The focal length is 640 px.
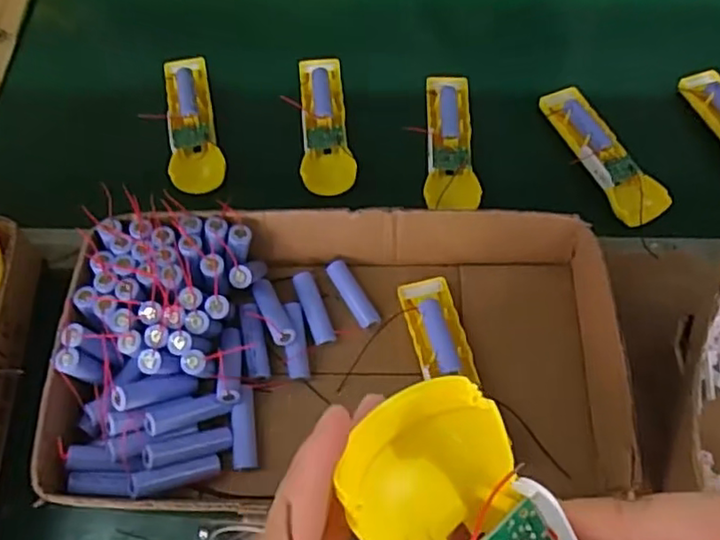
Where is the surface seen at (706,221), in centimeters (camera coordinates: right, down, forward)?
(37.9, -5.3, 69.9)

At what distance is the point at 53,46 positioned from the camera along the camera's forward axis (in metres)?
0.773

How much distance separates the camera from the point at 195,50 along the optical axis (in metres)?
0.955

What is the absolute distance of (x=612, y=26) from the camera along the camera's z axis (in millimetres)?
985

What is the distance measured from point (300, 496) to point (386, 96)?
98.7cm

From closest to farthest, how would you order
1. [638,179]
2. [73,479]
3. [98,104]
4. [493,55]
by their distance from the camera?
[73,479]
[638,179]
[98,104]
[493,55]

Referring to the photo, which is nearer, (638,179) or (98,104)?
(638,179)

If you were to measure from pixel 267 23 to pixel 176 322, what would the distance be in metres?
0.670

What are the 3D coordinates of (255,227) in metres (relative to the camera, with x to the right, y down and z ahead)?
(-0.086, -0.035, 0.532)

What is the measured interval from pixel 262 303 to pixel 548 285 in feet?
0.812

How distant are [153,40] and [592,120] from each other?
618mm

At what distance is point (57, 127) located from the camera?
30.65 inches

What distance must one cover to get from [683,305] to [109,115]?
0.730m

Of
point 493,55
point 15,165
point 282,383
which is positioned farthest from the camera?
point 493,55

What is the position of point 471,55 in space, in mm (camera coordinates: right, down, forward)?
(185, -356, 1064)

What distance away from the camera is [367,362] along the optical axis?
0.530m

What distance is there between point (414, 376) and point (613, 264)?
21.6 cm

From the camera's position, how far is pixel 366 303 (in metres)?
0.551

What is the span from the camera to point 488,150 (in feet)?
3.595

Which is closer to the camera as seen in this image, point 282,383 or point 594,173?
point 282,383

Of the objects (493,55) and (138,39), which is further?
(493,55)

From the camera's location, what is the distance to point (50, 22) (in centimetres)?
76.8

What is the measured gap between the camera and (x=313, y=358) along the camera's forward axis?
535 mm
